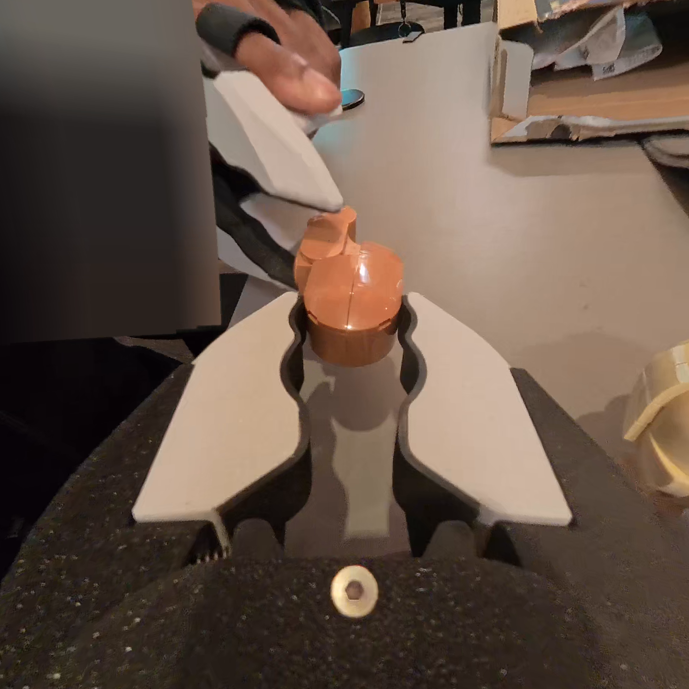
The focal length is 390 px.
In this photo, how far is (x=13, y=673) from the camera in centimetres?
4.8

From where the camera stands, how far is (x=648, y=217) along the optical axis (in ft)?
0.830

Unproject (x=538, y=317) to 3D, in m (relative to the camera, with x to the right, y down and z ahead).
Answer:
(0.113, -0.016, 0.220)

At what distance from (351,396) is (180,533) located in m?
0.154

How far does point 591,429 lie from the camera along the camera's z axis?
0.177 meters

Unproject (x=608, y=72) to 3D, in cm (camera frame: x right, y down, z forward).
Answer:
(28.2, -29.1, 39.0)

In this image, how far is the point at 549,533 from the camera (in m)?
0.062

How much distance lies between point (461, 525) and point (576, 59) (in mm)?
517

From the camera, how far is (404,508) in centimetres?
7.9

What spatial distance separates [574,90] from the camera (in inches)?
15.34

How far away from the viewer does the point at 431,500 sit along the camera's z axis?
0.233ft

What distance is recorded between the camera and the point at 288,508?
7.7 centimetres

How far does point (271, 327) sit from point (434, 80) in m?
0.525

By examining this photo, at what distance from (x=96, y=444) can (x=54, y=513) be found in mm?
211

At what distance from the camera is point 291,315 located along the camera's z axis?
0.113m

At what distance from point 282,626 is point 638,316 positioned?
0.780 feet

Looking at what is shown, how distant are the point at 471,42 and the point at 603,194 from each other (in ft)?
1.445

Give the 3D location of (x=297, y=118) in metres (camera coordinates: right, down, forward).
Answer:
(-0.017, -0.083, 0.138)
